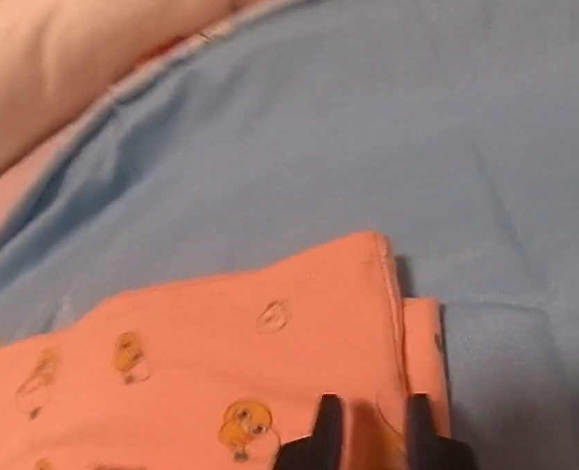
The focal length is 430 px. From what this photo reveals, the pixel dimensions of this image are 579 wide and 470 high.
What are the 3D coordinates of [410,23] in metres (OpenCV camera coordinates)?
(0.067, -0.132, 0.232)

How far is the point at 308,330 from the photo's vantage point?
0.147m

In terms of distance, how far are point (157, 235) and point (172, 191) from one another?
0.033m

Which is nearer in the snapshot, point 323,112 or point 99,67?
point 323,112

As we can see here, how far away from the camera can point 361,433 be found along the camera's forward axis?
11.4 centimetres

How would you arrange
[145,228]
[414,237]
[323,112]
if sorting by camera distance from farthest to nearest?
1. [145,228]
2. [323,112]
3. [414,237]

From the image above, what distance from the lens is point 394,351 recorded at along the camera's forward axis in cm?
12.8

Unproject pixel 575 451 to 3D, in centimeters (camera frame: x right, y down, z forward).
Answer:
(8.1, 6.2, 9.1)

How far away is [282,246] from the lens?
0.203 metres

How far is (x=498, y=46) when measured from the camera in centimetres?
20.2

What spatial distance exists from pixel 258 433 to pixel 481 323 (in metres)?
0.086

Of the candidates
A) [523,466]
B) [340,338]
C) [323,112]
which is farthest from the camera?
[323,112]

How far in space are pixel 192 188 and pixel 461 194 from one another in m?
0.164

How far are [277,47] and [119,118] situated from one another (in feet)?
0.425

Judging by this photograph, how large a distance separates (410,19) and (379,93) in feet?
0.199

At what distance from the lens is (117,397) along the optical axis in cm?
17.0

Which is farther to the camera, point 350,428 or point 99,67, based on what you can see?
point 99,67

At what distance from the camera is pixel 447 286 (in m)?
0.150

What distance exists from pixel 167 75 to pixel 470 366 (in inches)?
10.97

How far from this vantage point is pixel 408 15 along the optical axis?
235 millimetres

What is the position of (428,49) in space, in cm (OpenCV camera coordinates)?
(7.3, -11.0, 22.0)

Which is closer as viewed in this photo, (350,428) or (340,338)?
(350,428)

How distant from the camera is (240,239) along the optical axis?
220mm
